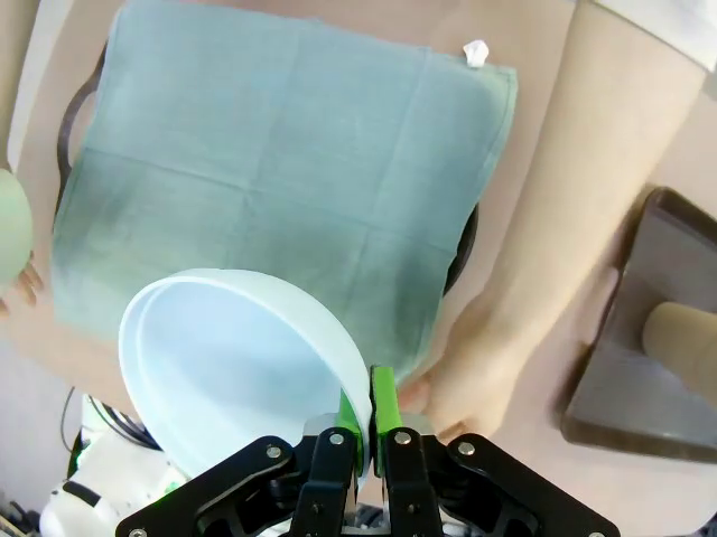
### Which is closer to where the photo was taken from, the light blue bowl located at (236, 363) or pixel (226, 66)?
The light blue bowl located at (236, 363)

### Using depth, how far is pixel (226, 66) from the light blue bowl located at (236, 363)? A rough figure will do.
30 centimeters

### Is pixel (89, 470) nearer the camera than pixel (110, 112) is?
Nope

